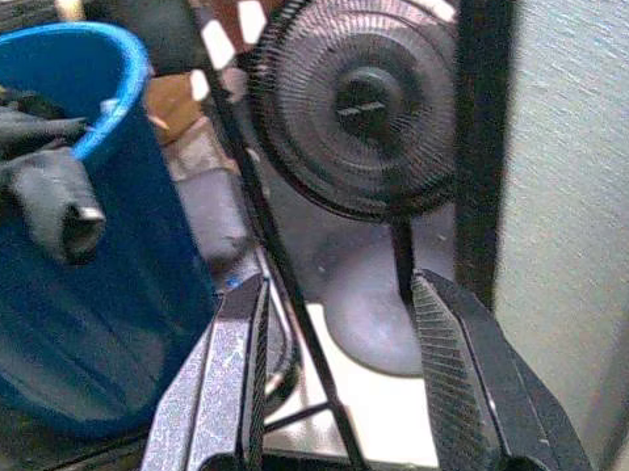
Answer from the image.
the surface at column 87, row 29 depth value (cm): 50
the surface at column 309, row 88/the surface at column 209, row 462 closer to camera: surface at column 209, row 462
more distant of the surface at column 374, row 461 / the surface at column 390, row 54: surface at column 374, row 461
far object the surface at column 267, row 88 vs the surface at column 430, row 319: surface at column 267, row 88
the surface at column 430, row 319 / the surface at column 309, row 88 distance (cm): 66
